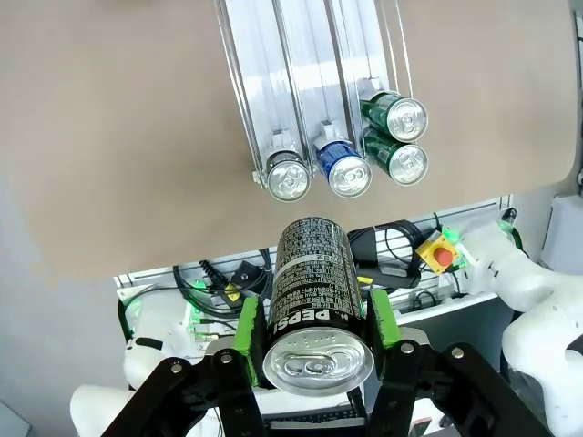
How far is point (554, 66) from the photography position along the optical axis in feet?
1.451

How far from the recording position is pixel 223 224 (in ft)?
1.799

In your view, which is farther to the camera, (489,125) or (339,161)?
(489,125)

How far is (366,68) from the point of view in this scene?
0.442 metres

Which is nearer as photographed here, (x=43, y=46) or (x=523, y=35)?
(x=43, y=46)

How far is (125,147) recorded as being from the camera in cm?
47.0

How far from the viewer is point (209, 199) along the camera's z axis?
525 millimetres

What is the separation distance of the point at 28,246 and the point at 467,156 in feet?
6.438

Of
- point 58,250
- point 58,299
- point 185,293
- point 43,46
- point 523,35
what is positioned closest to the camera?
point 43,46

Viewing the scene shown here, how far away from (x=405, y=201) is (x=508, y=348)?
32.4 centimetres

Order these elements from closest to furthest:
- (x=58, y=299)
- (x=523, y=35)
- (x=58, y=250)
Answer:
(x=523, y=35) < (x=58, y=250) < (x=58, y=299)

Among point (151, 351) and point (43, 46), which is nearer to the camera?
point (43, 46)

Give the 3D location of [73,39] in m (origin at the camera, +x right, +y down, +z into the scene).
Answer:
(-0.359, -0.312, 0.373)

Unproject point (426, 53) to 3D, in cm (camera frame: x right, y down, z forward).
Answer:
(20.4, -28.4, 43.7)

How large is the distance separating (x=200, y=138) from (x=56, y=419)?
3211 mm

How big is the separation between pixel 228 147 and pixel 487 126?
0.451 metres

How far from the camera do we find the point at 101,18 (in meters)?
0.366

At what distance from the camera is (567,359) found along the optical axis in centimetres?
41.8

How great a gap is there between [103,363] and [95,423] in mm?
1728

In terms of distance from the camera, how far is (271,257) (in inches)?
28.84

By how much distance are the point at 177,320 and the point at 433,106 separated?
67.9cm

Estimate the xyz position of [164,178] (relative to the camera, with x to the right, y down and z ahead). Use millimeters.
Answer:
(-216, -90, 502)

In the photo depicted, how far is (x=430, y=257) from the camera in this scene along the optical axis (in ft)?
2.331
